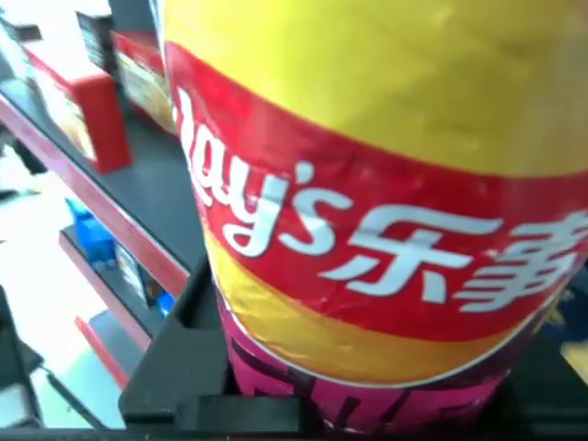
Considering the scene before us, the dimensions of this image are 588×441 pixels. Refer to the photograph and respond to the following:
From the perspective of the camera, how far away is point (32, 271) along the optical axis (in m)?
1.93

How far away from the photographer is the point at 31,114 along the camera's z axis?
75.9 centimetres

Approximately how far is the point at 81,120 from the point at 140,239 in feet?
0.65

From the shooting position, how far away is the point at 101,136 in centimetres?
61.3

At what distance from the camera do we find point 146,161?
0.68 meters

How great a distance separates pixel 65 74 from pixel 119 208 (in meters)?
0.20

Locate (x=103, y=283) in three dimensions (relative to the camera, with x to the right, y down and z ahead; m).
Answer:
(-0.477, 0.158, 1.019)

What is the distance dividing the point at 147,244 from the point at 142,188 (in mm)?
123

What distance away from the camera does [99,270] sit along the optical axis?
104.8 cm

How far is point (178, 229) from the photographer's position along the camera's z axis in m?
0.56

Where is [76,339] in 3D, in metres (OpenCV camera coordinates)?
(-0.887, 0.489, 1.661)

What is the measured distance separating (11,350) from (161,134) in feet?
1.33

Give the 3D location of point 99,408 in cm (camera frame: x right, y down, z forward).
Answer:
(-70.3, 68.3, 147.1)

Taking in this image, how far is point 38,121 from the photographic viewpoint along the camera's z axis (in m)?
0.74

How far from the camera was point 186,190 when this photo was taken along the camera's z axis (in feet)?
2.05

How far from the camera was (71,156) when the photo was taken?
0.68m

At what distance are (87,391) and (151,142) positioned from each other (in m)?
1.23

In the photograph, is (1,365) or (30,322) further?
(30,322)

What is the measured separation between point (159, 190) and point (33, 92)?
432mm
